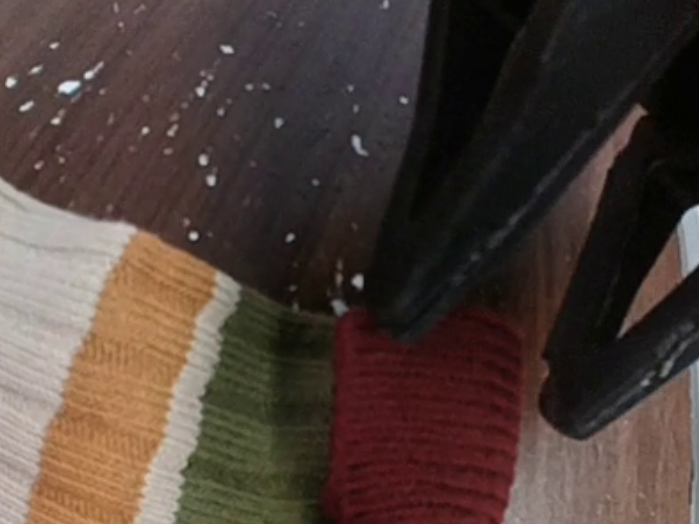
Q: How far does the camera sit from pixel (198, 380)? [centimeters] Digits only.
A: 9.9
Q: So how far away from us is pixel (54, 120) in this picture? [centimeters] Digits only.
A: 12.8
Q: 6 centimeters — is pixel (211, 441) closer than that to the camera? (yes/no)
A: No
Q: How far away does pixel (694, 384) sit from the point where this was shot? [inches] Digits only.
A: 6.0
